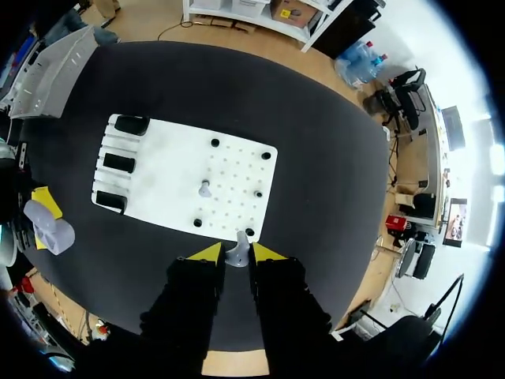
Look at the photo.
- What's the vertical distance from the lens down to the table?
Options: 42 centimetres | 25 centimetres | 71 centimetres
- 25 centimetres
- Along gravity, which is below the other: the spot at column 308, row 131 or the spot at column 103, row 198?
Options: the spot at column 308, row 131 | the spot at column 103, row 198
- the spot at column 308, row 131
